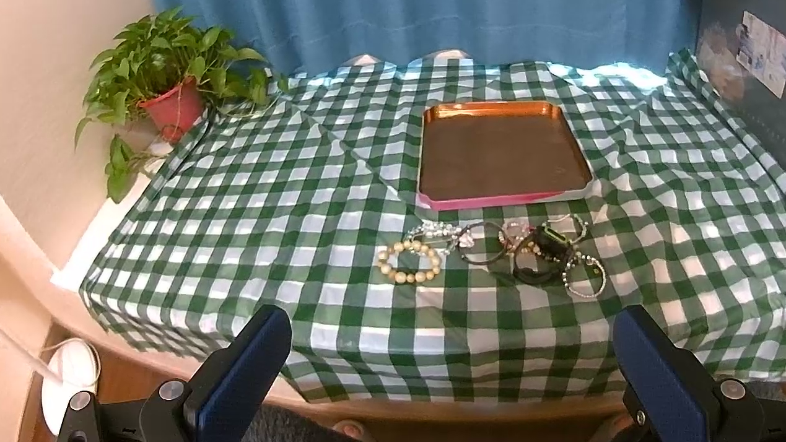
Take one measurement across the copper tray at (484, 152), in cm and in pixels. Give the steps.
True span ≈ 25.5 cm
Edge pixels: (421, 158), (580, 148)
Span in pixels = √((580 - 421)² + (158 - 148)²) = 159 px
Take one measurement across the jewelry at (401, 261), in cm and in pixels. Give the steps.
True span ≈ 7.9 cm
Edge pixels: (376, 261), (440, 263)
Span in pixels = √((440 - 376)² + (263 - 261)²) = 64 px
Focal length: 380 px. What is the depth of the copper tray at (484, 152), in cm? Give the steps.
Depth = focal length · true span / span in pixels = 380 · 25.5 / 159 = 60.9 cm
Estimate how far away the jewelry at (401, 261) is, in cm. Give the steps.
Depth = focal length · true span / span in pixels = 380 · 7.9 / 64 = 46.9 cm
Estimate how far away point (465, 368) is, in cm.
39.4
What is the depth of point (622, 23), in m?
0.685
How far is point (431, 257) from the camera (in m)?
0.446
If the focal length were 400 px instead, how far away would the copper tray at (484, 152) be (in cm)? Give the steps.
Depth = focal length · true span / span in pixels = 400 · 25.5 / 159 = 64.2 cm
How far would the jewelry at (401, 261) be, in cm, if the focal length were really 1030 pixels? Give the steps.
Depth = focal length · true span / span in pixels = 1030 · 7.9 / 64 = 127.1 cm
